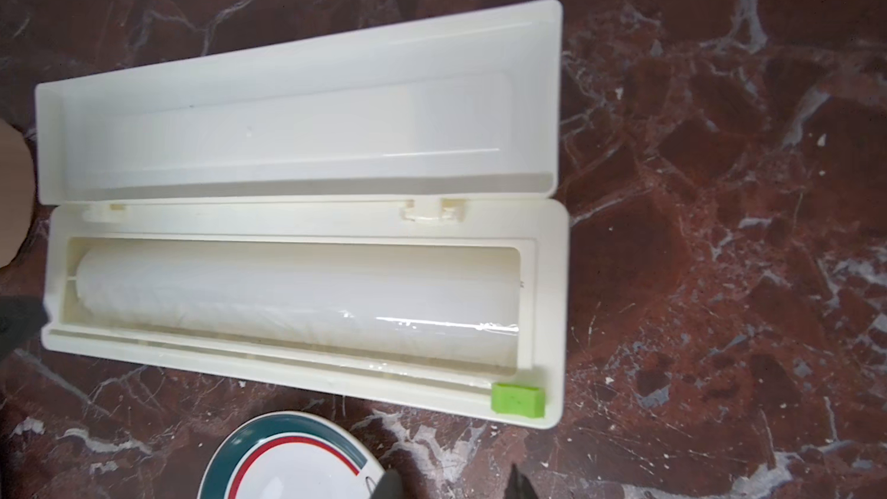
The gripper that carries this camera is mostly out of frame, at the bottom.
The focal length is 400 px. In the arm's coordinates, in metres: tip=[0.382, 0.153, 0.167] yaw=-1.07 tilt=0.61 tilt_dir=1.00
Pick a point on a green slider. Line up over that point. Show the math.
Green slider: at (512, 399)
Going straight down, the gripper lands at: (509, 405)
Error right in the image ≈ 0.001 m
Error up in the image ≈ 0.003 m
Image right, in the arm's axes = (cos(yaw), sin(yaw)) = (cos(-1.07), sin(-1.07)) = (0.480, -0.877)
Image up, in the arm's axes = (-sin(yaw), cos(yaw)) = (0.877, 0.480)
Move = error right × image right + error up × image up = 0.001 × (0.480, -0.877) + 0.003 × (0.877, 0.480) = (0.003, 0.001) m
Target = tip + move = (0.382, 0.153) + (0.003, 0.001) = (0.385, 0.154) m
Length of the move = √(0.003² + 0.001²) = 0.003 m
Lined up before moving (within 0.02 m)? 0.003 < 0.02, so yes
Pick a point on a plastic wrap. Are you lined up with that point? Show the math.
Plastic wrap: at (426, 302)
Going straight down, the gripper lands at: (509, 405)
Error right in the image ≈ -0.042 m
Error up in the image ≈ 0.039 m
Image right, in the arm's axes = (cos(yaw), sin(yaw)) = (cos(-1.07), sin(-1.07)) = (0.480, -0.877)
Image up, in the arm's axes = (-sin(yaw), cos(yaw)) = (0.877, 0.480)
Move = error right × image right + error up × image up = -0.042 × (0.480, -0.877) + 0.039 × (0.877, 0.480) = (0.014, 0.056) m
Target = tip + move = (0.382, 0.153) + (0.014, 0.056) = (0.396, 0.209) m
Length of the move = √(0.014² + 0.056²) = 0.058 m
Lined up (within 0.02 m)? 0.058 ≥ 0.02, so no
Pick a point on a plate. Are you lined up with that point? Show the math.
Plate: at (292, 477)
Going straight down, the gripper lands at: (509, 405)
Error right in the image ≈ -0.174 m
Error up in the image ≈ -0.085 m
Image right, in the arm's axes = (cos(yaw), sin(yaw)) = (cos(-1.07), sin(-1.07)) = (0.480, -0.877)
Image up, in the arm's axes = (-sin(yaw), cos(yaw)) = (0.877, 0.480)
Move = error right × image right + error up × image up = -0.174 × (0.480, -0.877) + (-0.085) × (0.877, 0.480) = (-0.158, 0.112) m
Target = tip + move = (0.382, 0.153) + (-0.158, 0.112) = (0.224, 0.265) m
Length of the move = √((-0.158)² + 0.112²) = 0.194 m
Lined up (within 0.02 m)? 0.194 ≥ 0.02, so no
